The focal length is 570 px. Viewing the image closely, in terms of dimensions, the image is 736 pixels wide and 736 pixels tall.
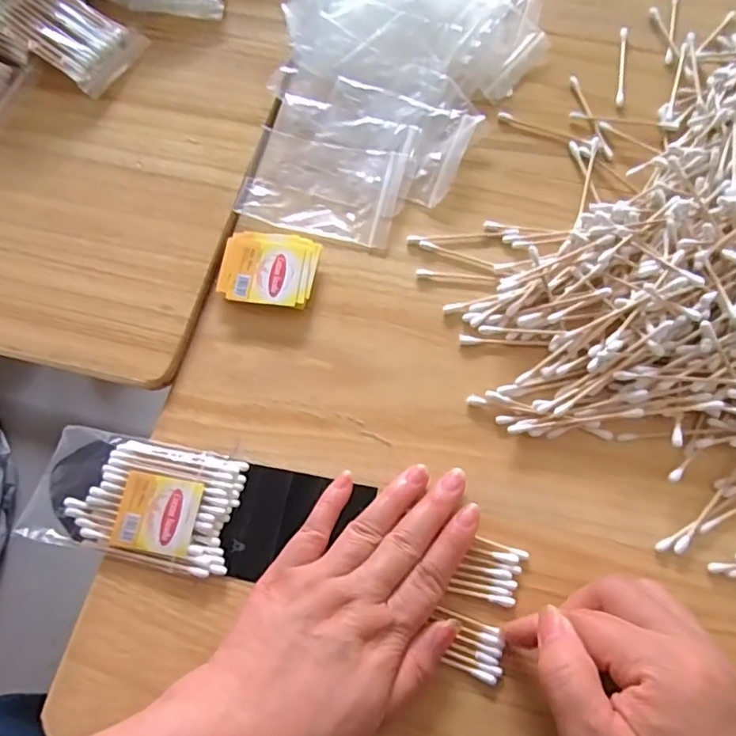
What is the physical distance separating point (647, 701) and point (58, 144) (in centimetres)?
45.5

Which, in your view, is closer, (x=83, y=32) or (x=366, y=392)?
(x=366, y=392)

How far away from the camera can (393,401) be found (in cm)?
33.1

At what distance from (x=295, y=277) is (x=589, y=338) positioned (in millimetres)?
176

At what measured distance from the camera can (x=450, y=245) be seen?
0.367m

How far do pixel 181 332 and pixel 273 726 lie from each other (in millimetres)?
213

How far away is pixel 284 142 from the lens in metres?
0.390

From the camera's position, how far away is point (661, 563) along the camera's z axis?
11.79 inches

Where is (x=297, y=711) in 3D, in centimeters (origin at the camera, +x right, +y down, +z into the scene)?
(-2.9, 14.1, 23.6)

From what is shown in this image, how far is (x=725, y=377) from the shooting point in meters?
0.307

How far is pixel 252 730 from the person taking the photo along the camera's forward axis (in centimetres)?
23.0

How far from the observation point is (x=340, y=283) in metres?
0.358

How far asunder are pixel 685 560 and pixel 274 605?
213 mm

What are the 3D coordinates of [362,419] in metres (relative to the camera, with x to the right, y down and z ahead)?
(-0.003, 0.030, 0.328)

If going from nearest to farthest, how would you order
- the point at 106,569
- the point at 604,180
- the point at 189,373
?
the point at 106,569, the point at 189,373, the point at 604,180

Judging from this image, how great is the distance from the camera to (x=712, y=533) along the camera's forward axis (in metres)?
0.303

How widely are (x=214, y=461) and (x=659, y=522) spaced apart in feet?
0.801

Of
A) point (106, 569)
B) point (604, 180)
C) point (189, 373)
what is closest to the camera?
point (106, 569)

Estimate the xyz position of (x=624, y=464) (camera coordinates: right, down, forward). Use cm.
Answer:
(14.2, 5.4, 31.8)

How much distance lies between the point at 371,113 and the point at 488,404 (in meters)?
0.215

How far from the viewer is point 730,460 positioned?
318 millimetres

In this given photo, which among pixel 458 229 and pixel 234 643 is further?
pixel 458 229

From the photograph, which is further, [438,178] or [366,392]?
[438,178]
